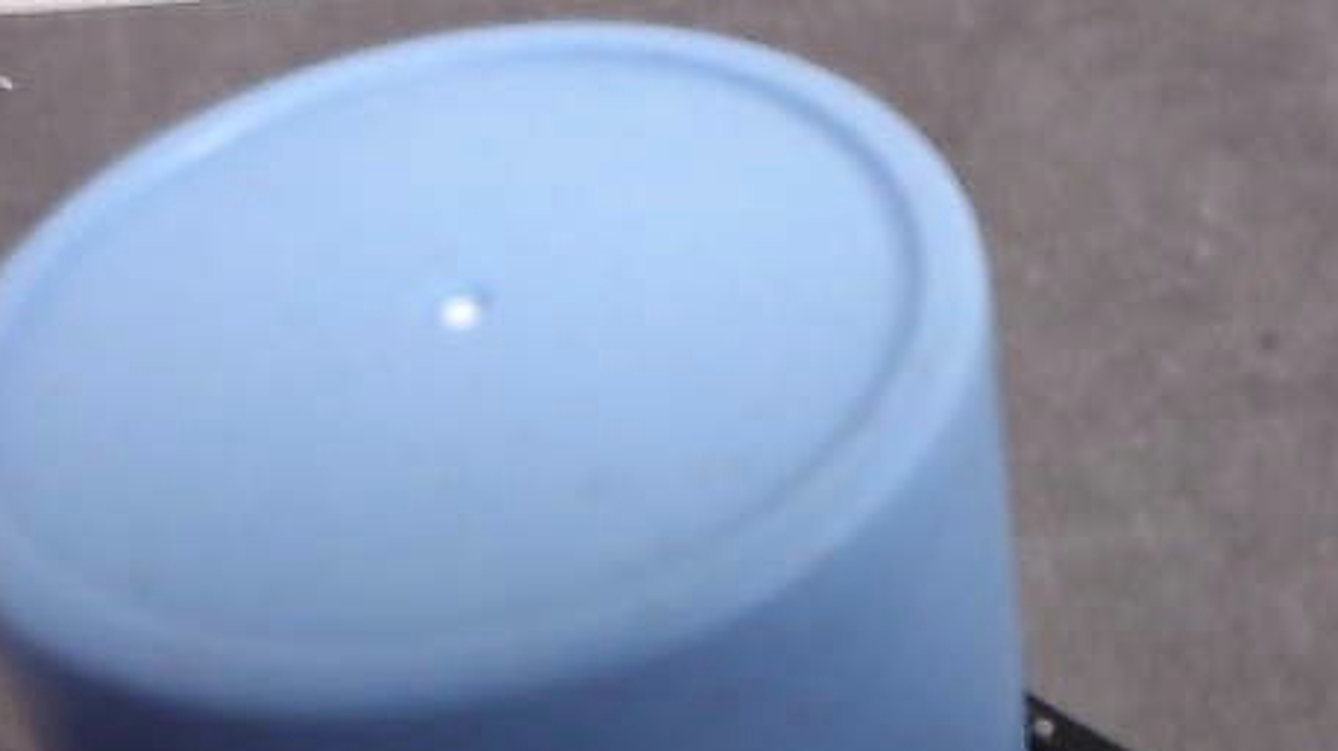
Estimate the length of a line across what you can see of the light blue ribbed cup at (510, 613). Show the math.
True span: about 5.7 cm
Opposite edges: (0, 645), (1010, 582)
Span in the image = sqrt((1010 - 0)^2 + (645 - 582)^2) = 1012 px
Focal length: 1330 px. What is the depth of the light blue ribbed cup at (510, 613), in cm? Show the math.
Depth = focal length * true span / span in the image = 1330 * 5.7 / 1012 = 7.5 cm
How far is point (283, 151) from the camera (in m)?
0.09
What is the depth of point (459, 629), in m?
0.06
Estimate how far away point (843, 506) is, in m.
0.07
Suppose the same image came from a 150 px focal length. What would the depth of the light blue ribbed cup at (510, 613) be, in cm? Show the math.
Depth = focal length * true span / span in the image = 150 * 5.7 / 1012 = 0.8 cm
